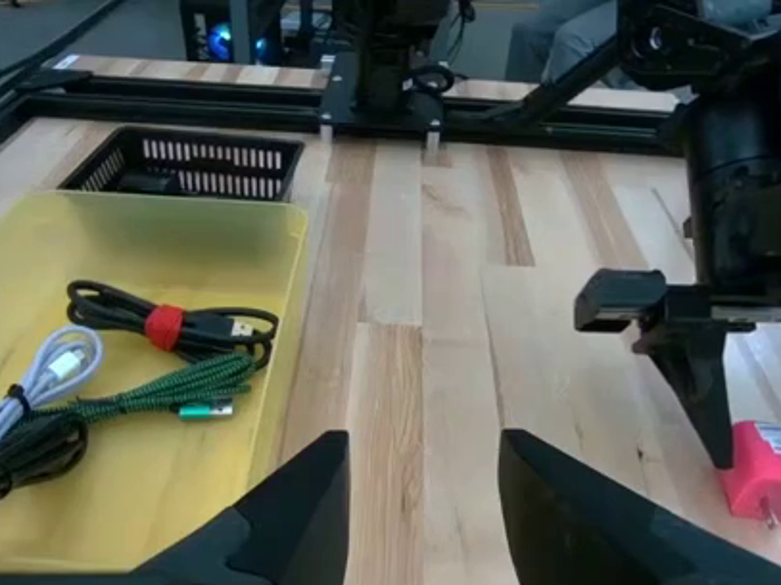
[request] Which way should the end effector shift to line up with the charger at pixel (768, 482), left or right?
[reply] From the hand's current position, the charger at pixel (768, 482) is to the right.
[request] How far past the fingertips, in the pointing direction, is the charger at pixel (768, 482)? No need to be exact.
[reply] Along the gripper's pointing direction, the charger at pixel (768, 482) lies ahead of the fingertips by 16 centimetres.
